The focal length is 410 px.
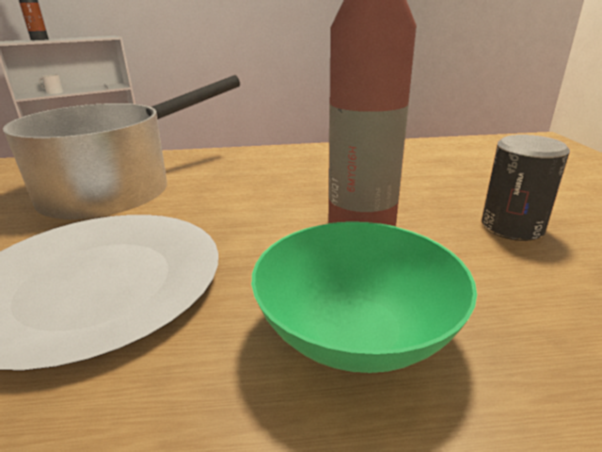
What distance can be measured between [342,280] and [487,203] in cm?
22.6

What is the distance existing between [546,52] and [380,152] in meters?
2.566

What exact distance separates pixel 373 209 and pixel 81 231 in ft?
1.175

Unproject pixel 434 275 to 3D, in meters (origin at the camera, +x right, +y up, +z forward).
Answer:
(0.120, -0.045, 0.371)

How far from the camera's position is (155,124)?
2.000ft

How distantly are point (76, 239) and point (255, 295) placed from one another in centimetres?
30.1

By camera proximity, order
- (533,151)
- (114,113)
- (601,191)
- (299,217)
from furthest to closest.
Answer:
(114,113)
(601,191)
(299,217)
(533,151)

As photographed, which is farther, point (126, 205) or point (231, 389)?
point (126, 205)

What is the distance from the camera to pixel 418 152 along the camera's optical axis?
79.0 centimetres

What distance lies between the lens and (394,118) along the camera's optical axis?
1.422 ft

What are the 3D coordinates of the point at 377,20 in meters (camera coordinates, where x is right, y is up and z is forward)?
(0.072, 0.194, 0.387)

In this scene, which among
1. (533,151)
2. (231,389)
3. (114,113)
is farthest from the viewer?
(114,113)

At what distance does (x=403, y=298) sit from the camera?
0.383 meters

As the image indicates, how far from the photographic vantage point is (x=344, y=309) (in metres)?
0.382

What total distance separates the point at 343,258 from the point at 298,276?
0.170 ft

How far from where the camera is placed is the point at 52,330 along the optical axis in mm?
365

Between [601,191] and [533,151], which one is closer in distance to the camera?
[533,151]

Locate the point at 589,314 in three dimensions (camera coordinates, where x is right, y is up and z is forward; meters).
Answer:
(0.262, -0.081, 0.374)

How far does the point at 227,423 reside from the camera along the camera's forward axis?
0.285 metres

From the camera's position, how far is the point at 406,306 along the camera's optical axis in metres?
0.377

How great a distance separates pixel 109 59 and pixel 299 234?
2.160 metres

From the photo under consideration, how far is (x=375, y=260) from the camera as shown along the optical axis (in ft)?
1.343

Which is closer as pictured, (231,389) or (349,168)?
(231,389)
